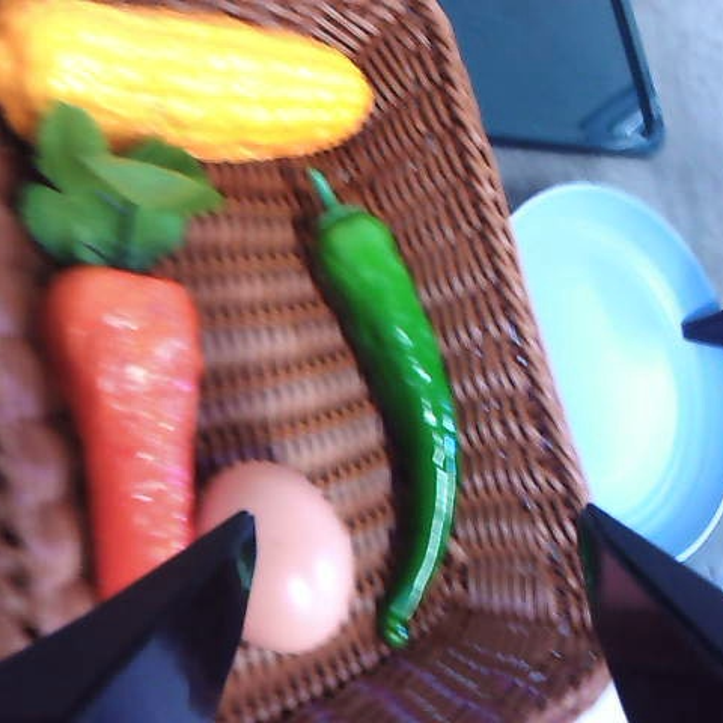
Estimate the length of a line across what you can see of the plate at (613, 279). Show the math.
True span ≈ 20.4 cm
Edge pixels: (589, 184), (697, 547)
Apparent span = sqrt((697 - 589)^2 + (547 - 184)^2) = 379 px
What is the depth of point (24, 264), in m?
0.188
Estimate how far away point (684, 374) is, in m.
0.412
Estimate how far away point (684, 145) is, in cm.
51.8
